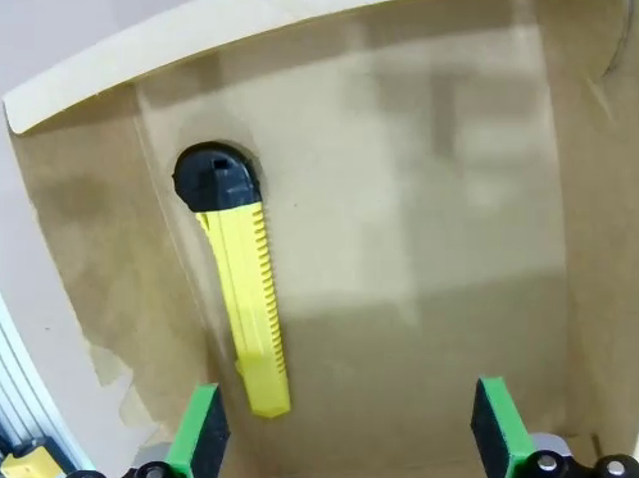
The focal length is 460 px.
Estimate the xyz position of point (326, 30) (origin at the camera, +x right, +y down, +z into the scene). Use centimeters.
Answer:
(0.2, -8.4, 17.4)

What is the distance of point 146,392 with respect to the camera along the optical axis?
16.5 cm

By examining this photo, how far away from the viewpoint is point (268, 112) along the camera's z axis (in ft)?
0.623

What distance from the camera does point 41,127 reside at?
131 mm

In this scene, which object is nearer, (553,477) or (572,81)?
(553,477)

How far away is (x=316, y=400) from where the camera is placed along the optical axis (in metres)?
0.234

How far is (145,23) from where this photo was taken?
0.101m

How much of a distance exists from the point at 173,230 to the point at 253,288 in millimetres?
48

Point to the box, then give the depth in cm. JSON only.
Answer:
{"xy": [444, 236], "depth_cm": 19.7}

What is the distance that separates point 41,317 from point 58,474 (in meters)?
0.491

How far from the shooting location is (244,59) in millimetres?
182

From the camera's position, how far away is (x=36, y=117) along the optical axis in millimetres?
113

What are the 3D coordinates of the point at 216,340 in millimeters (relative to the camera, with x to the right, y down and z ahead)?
(-53, 51, 228)

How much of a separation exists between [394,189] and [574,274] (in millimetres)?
90

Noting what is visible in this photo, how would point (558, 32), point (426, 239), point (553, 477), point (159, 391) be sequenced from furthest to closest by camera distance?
1. point (426, 239)
2. point (159, 391)
3. point (558, 32)
4. point (553, 477)

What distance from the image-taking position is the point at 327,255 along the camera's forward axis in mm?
207

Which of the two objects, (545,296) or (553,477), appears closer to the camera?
(553,477)

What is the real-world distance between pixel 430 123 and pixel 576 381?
142 millimetres
